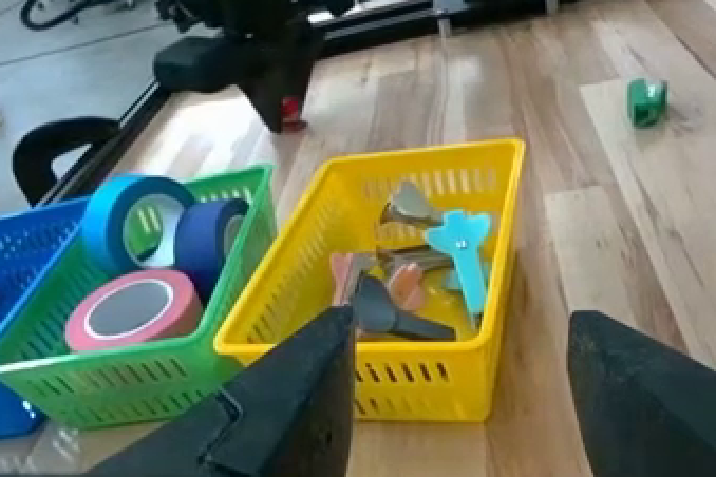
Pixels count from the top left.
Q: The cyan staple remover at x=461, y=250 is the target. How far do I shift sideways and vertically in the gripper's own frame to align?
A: right 17 millimeters, down 68 millimeters
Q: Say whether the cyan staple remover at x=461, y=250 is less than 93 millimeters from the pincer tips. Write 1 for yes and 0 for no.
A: 0
